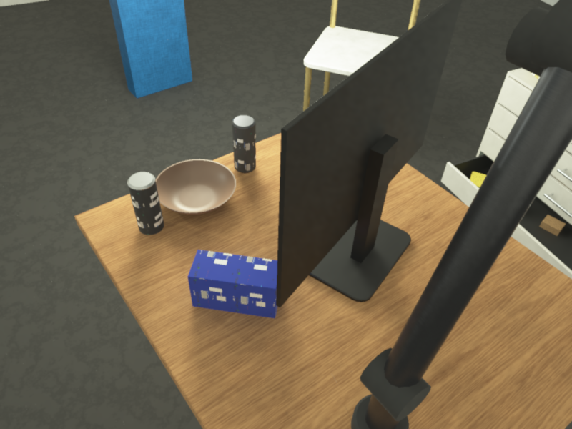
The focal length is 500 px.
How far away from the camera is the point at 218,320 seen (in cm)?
89.4

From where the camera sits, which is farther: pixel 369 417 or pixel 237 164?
pixel 237 164

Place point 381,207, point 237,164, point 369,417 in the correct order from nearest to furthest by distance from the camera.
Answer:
point 369,417 < point 381,207 < point 237,164

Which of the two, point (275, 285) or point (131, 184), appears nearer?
point (275, 285)

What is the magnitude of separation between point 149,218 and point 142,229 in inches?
1.59

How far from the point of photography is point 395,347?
2.047 feet

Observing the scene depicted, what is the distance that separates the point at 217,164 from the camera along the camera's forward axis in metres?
1.16

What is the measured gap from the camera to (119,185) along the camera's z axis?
88.72 inches

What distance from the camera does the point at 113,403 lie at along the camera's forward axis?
5.015 ft

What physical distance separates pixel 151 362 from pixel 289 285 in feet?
3.40

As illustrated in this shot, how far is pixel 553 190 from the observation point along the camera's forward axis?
6.031ft

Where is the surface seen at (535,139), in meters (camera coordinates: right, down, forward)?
(0.217, -0.065, 0.430)

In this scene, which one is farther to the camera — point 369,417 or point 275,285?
point 275,285

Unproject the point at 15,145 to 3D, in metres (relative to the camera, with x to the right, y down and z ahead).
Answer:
(-1.333, -0.340, 2.442)

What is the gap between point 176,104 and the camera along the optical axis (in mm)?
2757

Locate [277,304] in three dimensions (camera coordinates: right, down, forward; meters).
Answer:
(-0.014, 0.142, 0.781)

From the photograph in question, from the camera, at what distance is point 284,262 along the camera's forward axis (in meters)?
0.71

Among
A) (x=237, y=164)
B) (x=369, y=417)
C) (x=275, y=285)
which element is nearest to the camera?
(x=369, y=417)

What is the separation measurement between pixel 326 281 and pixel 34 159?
195.0 centimetres

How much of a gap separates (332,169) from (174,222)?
476mm

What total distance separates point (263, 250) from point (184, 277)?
16.9 cm

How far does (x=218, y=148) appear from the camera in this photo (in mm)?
2477

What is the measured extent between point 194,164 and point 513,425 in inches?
32.42
